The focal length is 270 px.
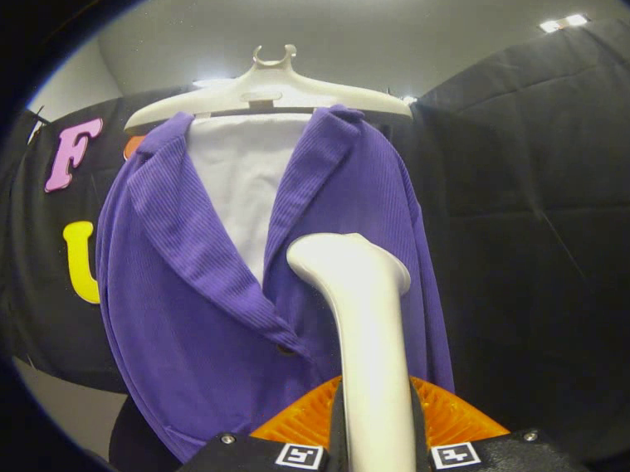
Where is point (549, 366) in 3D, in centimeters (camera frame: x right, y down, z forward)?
(52.2, 34.1, 37.6)

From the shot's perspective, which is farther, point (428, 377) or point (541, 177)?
point (541, 177)

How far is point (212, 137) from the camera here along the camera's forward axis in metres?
0.269

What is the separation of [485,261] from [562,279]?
0.814 feet

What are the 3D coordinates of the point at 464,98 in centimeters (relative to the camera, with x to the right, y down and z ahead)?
(46.5, -56.4, 71.5)

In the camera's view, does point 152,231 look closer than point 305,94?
Yes

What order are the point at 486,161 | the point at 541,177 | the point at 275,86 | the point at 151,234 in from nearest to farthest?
the point at 151,234 < the point at 275,86 < the point at 541,177 < the point at 486,161

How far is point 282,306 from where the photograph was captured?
239 millimetres

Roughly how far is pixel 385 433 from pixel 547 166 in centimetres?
68.1

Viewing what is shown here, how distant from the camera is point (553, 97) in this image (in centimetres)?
38.4

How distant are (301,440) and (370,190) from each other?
0.253m

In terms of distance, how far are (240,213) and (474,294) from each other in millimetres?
691

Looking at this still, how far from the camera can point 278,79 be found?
1.006 ft

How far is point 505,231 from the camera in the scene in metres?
0.571

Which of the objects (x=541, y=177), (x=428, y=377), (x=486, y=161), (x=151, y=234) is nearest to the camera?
(x=151, y=234)

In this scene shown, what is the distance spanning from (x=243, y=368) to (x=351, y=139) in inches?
10.92

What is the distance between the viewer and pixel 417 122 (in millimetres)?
996

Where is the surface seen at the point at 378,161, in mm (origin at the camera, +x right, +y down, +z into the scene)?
(65, -95, 282)

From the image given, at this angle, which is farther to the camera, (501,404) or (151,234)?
(501,404)

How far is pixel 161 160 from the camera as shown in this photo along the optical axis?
0.753 ft

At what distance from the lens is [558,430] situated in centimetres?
27.7

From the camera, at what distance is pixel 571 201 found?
0.381 meters

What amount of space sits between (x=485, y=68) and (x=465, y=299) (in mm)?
891
